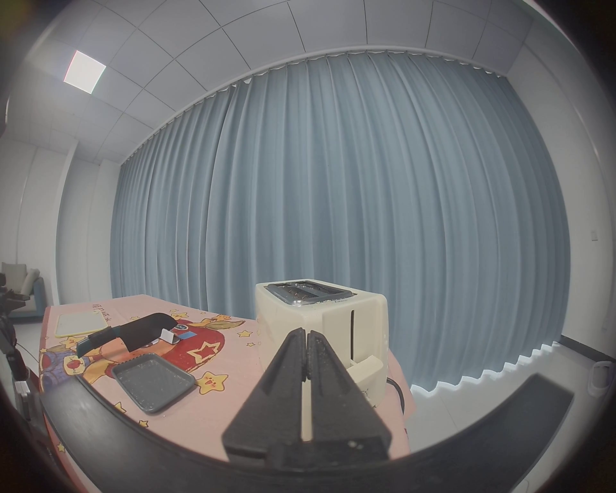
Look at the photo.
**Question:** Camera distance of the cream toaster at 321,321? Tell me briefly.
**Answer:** That's 0.137m.

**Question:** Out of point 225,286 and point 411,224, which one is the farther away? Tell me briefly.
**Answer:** Farther: point 225,286

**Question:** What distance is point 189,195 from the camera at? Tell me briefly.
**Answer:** It's 1.295m away.

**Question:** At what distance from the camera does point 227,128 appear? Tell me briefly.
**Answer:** Somewhere near 1.203m.

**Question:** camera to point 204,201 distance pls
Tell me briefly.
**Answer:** Roughly 1.180m from the viewpoint.

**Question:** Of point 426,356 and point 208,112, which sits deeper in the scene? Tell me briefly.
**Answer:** It would be point 208,112.

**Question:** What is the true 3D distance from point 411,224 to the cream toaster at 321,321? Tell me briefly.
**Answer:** approx 0.931m

